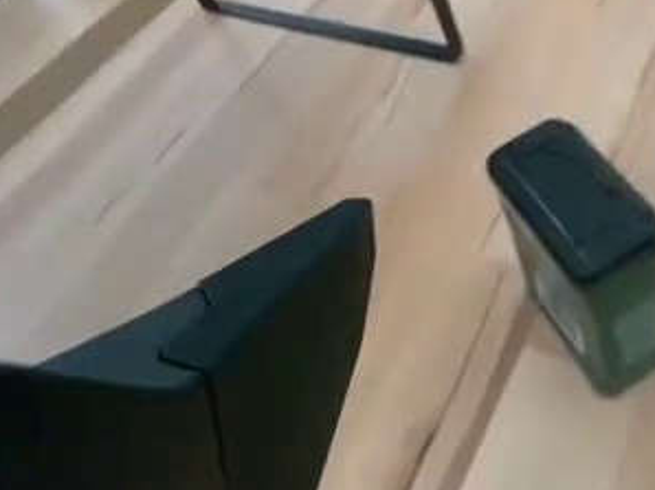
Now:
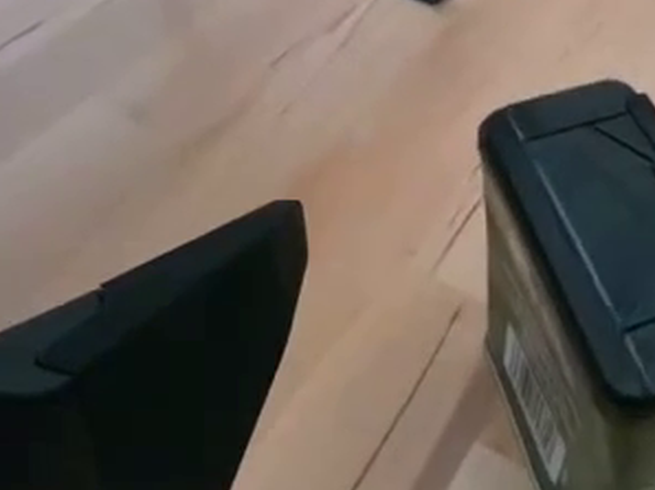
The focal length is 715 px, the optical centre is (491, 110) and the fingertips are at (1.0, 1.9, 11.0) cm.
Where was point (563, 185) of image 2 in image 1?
[535, 183]
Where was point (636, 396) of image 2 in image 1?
[587, 275]
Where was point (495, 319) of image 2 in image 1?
[527, 272]
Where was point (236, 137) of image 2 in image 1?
[335, 190]
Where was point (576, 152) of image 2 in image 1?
[540, 164]
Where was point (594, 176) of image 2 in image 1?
[551, 175]
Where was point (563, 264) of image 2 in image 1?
[542, 223]
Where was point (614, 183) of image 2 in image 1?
[562, 176]
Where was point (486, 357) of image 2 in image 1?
[527, 297]
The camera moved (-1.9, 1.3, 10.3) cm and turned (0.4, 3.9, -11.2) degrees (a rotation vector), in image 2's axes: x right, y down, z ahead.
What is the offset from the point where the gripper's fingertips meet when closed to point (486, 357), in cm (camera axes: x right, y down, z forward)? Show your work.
Match in image 1: (527, 297)
Lens distortion: small
Corrected for the turn = (527, 297) rotated by (-0.4, -3.9, 11.2) degrees = (441, 301)
Disparity in y = 301 - 357 = -56 px
Pixels from centre = 301 - 110 = 191 px
Depth = (focal length · move down - pixels from centre · move ahead) / disparity = (715 · 1.3 - 191 · 10.3) / (-56) = (929.5 - 1967.3) / (-56) = -1037.8 / (-56) = 18.5 cm
Right of the camera = (x - centre x) · depth / focal length = (486 - 491) · 18.5 / 715 = -0.1 cm
Down from the camera = (y - centre y) · depth / focal length = (357 - 110) · 18.5 / 715 = 6.4 cm
Offset = (right, down, depth) - fingertips = (-0.1, 6.4, 18.5) - (1.0, 1.9, 11.0) = (-1.1, 4.5, 7.5) cm
Between the fingers? no
